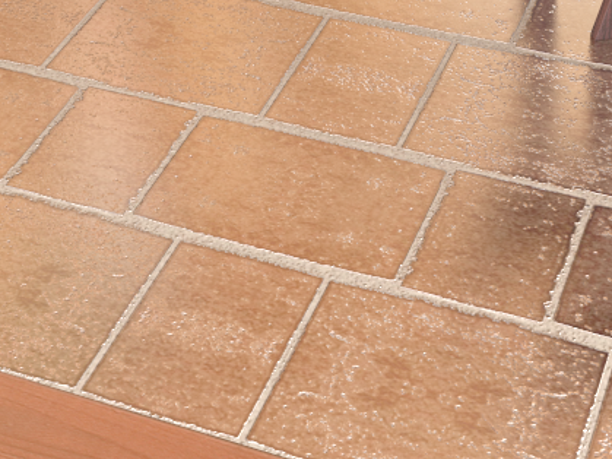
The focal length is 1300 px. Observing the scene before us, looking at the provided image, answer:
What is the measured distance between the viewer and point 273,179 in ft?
8.46

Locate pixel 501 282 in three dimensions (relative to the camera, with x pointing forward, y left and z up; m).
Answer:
(2.35, -0.35, -0.10)

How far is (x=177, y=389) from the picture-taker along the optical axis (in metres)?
2.16

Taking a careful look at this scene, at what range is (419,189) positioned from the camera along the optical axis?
2.55 meters

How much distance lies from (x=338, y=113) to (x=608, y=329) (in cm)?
78

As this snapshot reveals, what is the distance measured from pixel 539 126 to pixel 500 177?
0.63ft

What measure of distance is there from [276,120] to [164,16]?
48 centimetres

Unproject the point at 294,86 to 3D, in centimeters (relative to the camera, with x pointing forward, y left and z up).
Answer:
(281, 3, 30)

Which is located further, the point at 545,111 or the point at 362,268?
the point at 545,111

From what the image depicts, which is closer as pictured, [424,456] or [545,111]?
[424,456]

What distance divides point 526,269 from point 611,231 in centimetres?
20

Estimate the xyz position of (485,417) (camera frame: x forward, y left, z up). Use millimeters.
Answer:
(2112, -294, -307)

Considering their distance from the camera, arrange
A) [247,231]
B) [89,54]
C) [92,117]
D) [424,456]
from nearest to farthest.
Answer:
[424,456], [247,231], [92,117], [89,54]

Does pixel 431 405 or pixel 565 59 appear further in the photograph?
pixel 565 59

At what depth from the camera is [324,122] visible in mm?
2720

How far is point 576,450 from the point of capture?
6.76ft

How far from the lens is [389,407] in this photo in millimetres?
2128

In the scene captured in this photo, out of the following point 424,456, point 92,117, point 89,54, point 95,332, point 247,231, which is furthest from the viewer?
point 89,54

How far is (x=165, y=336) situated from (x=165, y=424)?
20cm

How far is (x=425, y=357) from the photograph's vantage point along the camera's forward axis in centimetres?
221

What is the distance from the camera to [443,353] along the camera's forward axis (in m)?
2.22

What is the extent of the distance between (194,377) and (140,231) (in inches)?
15.6

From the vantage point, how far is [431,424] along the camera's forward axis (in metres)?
2.10
